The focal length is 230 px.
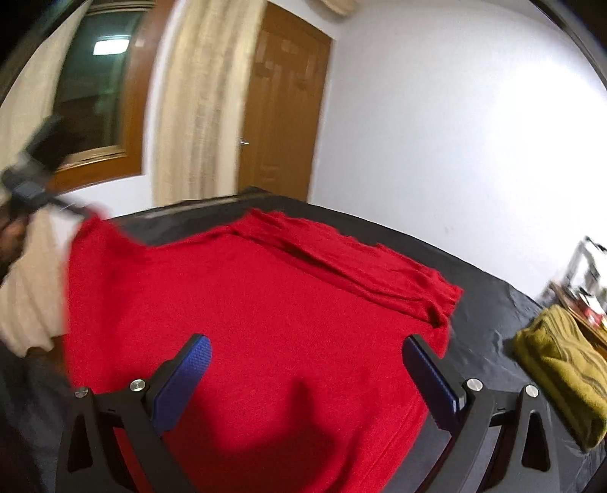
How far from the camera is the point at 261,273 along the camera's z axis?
339mm

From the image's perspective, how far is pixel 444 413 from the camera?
65mm

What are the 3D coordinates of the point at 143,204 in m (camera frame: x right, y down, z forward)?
(-0.974, -0.379, 1.121)

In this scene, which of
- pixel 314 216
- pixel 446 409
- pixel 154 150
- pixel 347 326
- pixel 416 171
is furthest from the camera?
pixel 416 171

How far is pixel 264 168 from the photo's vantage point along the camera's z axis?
170.0 centimetres

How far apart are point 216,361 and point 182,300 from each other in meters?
0.110

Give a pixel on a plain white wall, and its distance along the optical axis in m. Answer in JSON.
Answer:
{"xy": [455, 132], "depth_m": 1.243}

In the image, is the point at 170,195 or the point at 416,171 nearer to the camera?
the point at 170,195

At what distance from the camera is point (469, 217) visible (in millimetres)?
1367

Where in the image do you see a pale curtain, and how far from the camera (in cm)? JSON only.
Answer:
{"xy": [197, 113], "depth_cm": 95.5}

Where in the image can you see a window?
[90, 87]

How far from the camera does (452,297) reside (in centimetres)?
32.9

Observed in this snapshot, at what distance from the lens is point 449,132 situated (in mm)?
1271

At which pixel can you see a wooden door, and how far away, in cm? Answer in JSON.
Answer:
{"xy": [285, 113], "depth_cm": 157.1}

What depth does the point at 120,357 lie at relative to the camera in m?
0.163

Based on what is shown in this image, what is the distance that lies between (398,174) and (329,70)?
1.250 m

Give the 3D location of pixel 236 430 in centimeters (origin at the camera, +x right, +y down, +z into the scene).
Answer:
(-5.1, 11.9, 13.6)

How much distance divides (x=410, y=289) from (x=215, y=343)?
0.934ft

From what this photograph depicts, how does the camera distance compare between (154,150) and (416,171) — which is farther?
(416,171)

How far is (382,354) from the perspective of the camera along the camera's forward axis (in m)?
0.226

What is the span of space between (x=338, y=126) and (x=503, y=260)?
1769mm
